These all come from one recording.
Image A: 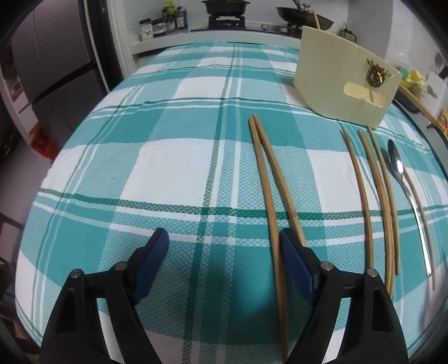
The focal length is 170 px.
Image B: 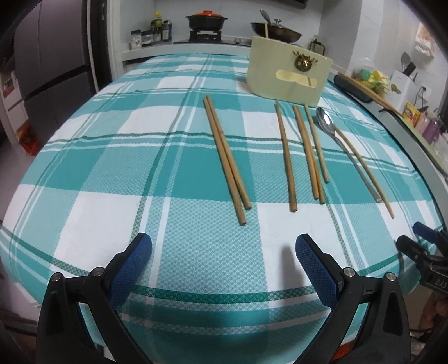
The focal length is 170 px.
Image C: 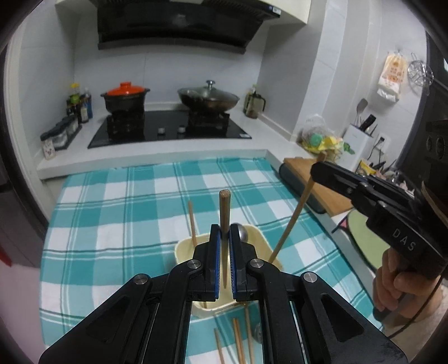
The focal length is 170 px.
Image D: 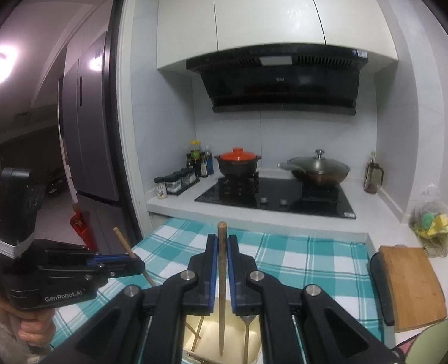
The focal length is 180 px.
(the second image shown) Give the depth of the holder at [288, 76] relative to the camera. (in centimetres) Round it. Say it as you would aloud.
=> twenty-eight centimetres
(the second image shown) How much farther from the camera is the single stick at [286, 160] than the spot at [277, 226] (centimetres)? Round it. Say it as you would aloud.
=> five centimetres
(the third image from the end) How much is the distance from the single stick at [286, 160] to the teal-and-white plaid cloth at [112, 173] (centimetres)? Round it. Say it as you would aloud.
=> nineteen centimetres
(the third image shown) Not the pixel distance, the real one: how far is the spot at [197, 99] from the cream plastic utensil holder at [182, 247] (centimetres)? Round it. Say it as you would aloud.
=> sixty-four centimetres
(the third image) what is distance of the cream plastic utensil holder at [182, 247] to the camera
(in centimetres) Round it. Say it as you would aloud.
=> twenty-seven centimetres
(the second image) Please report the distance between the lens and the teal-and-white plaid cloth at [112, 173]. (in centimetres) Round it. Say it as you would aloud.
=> fifteen centimetres
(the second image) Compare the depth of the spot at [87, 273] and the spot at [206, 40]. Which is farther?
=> the spot at [206, 40]
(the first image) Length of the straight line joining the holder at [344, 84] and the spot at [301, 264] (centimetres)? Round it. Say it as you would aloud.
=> twenty-three centimetres
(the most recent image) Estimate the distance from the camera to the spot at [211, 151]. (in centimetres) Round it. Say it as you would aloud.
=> one hundred thirty-one centimetres
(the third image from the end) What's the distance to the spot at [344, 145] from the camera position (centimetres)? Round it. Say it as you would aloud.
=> twenty-four centimetres
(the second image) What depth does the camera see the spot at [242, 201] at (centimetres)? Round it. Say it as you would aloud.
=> fifteen centimetres
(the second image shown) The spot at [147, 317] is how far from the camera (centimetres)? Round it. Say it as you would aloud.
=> eight centimetres
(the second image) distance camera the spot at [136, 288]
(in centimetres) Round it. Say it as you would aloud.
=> nine centimetres
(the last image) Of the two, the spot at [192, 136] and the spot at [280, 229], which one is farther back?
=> the spot at [192, 136]
